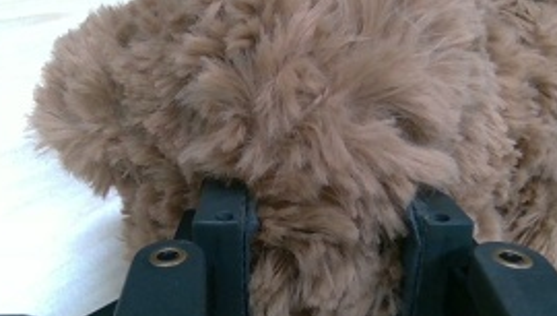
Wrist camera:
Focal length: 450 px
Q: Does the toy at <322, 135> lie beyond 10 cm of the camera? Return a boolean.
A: false
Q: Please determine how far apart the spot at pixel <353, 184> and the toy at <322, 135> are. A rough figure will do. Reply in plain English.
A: From the spot at pixel <353, 184> to the toy at <322, 135> it is 1 cm.
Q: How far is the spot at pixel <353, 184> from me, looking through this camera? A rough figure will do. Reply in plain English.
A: From the viewpoint of this photo, the spot at pixel <353, 184> is 8 cm away.
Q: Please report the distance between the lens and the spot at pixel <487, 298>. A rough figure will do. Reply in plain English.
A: The picture puts the spot at pixel <487, 298> at a depth of 6 cm.
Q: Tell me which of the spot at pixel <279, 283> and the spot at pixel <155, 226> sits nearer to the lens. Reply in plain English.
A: Between the spot at pixel <279, 283> and the spot at pixel <155, 226>, the one that comes first in depth is the spot at pixel <279, 283>.
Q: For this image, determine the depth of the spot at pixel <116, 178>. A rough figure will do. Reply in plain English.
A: The picture puts the spot at pixel <116, 178> at a depth of 11 cm.
